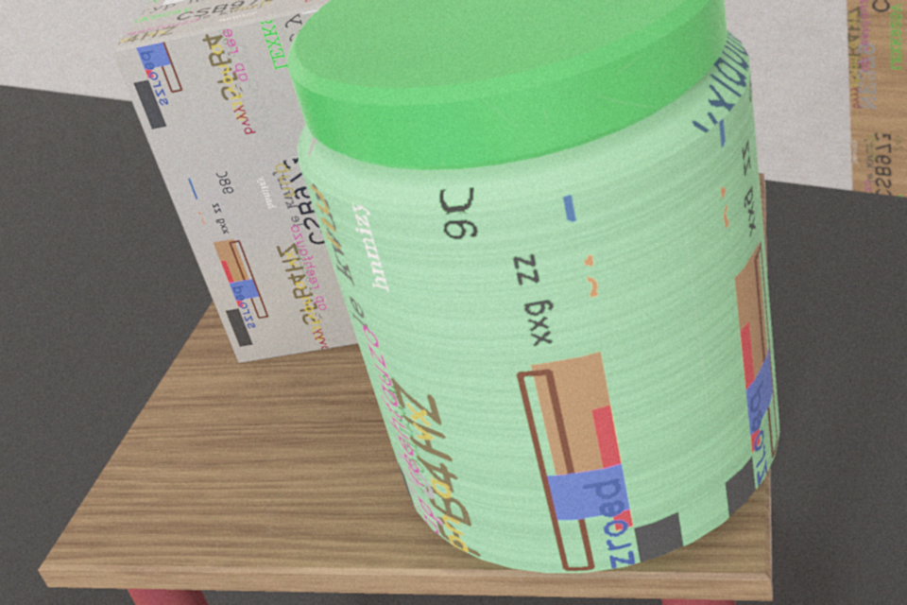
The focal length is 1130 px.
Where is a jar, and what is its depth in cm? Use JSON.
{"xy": [549, 264], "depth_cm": 18.8}
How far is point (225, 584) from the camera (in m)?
0.264
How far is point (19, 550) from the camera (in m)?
0.486
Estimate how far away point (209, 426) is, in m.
0.308
